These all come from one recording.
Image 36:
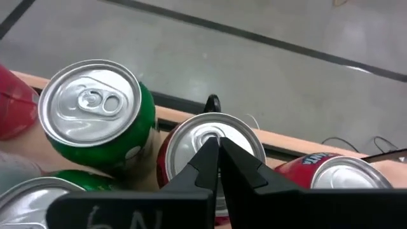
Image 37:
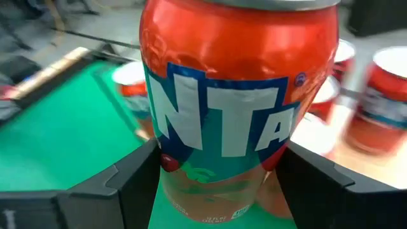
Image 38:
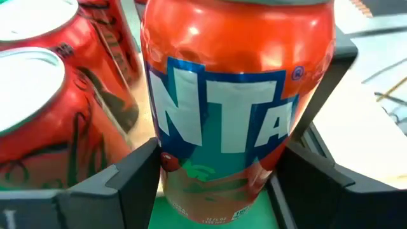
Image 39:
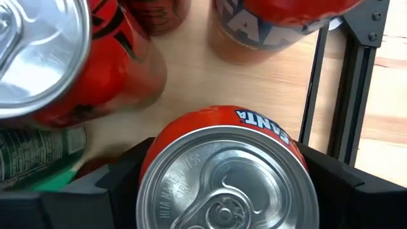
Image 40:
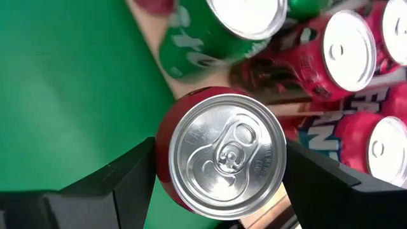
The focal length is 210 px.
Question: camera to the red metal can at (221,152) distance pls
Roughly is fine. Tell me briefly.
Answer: Maybe 9 cm.

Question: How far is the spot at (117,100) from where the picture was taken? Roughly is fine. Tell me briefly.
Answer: That's 24 cm.

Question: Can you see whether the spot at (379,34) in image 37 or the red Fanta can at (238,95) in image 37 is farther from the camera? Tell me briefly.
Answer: The spot at (379,34) in image 37 is deeper.

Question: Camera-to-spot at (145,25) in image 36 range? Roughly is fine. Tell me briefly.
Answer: Looks like 139 cm.

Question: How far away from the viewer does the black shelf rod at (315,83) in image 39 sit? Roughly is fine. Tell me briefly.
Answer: 21 cm from the camera.

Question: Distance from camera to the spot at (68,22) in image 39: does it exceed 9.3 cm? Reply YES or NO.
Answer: NO

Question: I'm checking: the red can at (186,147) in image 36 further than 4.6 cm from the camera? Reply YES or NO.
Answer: YES

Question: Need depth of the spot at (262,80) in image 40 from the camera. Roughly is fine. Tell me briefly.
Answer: Looks like 19 cm.

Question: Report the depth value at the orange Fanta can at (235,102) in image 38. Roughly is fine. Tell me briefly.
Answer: I'd estimate 6 cm.

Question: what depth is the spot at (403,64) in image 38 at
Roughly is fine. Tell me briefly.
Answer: It's about 149 cm away.

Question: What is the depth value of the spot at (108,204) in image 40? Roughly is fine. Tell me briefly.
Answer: Close to 6 cm.

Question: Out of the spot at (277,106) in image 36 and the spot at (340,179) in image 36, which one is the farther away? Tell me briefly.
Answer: I think the spot at (277,106) in image 36.

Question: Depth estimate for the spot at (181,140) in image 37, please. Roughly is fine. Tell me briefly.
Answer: Depth: 7 cm.

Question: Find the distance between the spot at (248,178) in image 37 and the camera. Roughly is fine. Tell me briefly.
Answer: About 8 cm from the camera.

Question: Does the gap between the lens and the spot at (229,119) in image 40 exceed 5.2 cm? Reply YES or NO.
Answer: YES

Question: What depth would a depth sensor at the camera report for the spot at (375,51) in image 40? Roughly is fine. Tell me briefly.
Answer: Maybe 15 cm.

